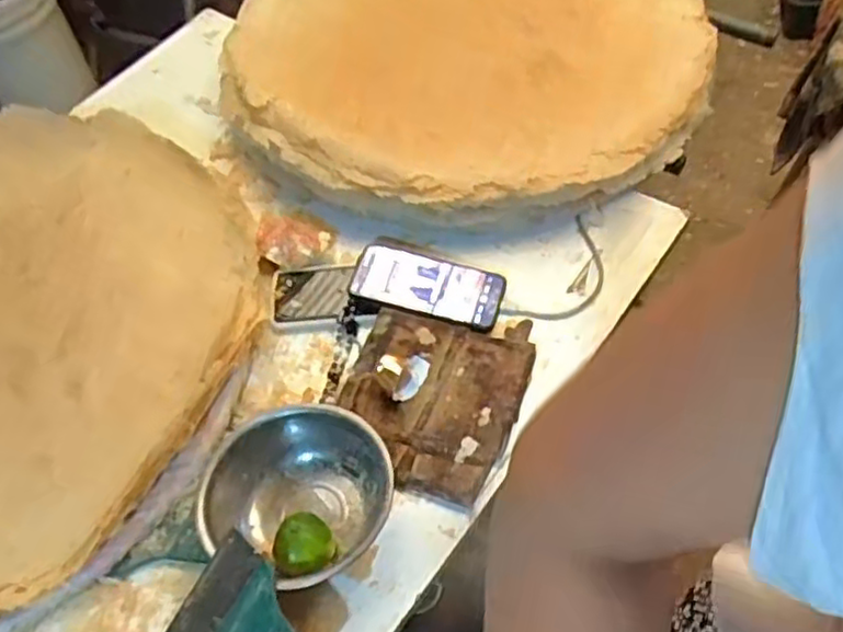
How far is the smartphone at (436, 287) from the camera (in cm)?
79.6
